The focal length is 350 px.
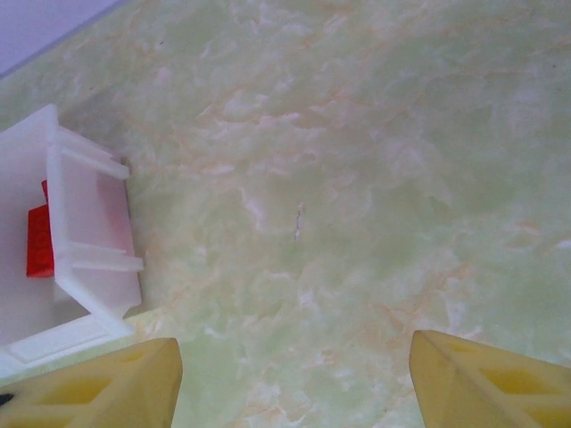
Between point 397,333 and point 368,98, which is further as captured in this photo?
point 368,98

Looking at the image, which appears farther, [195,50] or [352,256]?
[195,50]

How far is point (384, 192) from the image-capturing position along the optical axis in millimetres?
239

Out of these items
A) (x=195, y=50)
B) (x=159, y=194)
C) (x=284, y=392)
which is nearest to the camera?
(x=284, y=392)

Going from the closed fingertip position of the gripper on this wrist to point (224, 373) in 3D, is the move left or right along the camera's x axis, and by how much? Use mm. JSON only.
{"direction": "left", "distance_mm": 48}

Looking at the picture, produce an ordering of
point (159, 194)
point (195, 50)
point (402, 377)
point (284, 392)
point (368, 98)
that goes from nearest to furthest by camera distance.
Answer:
point (402, 377) < point (284, 392) < point (368, 98) < point (159, 194) < point (195, 50)

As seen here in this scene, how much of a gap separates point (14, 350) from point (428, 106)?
36.2cm

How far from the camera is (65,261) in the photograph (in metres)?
0.227

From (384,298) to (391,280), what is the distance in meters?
0.012

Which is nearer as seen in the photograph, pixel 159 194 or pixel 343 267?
pixel 343 267

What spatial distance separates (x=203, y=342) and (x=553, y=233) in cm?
24.4

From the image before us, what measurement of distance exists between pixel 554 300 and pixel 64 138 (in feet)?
1.126

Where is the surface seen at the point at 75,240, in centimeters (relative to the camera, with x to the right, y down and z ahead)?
(-14.8, 1.8, 24.0)

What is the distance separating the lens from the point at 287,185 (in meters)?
0.266

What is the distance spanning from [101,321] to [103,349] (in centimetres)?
7.4

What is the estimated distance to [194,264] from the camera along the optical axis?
0.924 feet

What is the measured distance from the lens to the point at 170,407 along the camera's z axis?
0.287ft

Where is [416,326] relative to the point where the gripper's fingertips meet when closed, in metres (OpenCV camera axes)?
(0.078, 0.033, 0.122)

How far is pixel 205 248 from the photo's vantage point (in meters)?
0.281

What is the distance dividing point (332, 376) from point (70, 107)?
38.3cm

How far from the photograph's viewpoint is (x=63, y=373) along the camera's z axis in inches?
2.80

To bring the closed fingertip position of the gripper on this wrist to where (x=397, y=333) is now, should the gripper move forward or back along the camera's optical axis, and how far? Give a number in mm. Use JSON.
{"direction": "forward", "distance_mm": 125}

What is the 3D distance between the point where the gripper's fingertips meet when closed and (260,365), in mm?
169

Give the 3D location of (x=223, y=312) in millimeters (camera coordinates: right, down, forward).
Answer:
(-49, 74, 263)

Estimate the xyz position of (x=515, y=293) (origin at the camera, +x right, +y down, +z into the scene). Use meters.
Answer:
(0.132, 0.046, 0.200)

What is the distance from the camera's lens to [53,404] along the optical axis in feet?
0.211

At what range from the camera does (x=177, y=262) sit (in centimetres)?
28.7
